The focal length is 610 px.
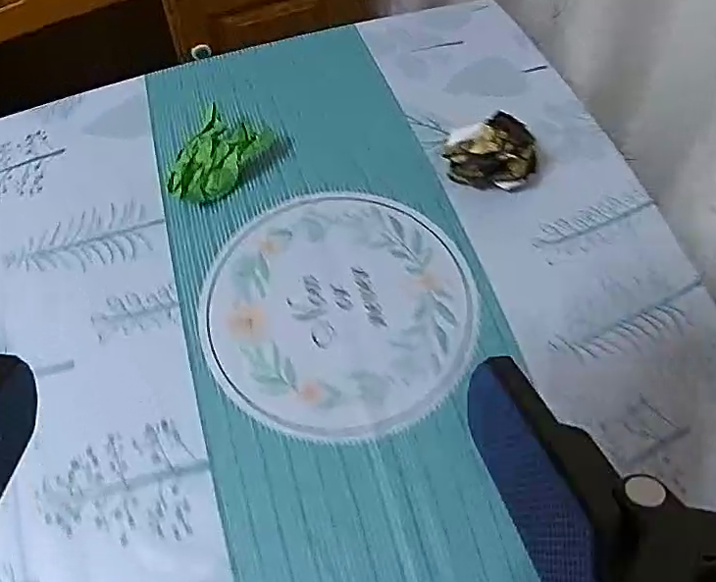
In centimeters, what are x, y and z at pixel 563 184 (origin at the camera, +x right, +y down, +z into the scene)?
(18.2, -8.7, 50.2)

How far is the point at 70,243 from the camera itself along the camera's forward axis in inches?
18.10

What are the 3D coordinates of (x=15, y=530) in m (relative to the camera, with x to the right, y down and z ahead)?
(-0.225, 0.177, 0.347)

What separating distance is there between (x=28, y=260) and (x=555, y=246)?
1.425 feet

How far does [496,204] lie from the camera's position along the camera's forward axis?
490 millimetres

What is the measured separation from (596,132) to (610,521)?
524 mm

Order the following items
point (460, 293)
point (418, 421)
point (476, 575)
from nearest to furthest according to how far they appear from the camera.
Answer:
1. point (476, 575)
2. point (418, 421)
3. point (460, 293)

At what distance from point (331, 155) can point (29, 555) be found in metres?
0.397

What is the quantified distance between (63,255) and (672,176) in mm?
532

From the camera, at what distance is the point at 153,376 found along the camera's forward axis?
1.349ft

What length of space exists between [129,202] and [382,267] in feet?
0.719

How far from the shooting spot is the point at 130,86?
54.9cm

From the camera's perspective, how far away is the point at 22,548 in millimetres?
342

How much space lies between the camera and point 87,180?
49.2cm

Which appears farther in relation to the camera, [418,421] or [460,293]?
[460,293]

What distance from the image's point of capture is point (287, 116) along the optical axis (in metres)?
0.532

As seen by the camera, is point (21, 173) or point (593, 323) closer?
point (593, 323)

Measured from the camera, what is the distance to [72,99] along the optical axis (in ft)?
1.770

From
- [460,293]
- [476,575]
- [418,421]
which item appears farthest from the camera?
[460,293]

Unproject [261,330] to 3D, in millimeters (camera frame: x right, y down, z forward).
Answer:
(-69, 29, 431)

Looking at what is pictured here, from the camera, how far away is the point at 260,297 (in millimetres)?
444

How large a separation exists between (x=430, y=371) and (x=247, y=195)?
20.7cm

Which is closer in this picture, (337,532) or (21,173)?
(337,532)
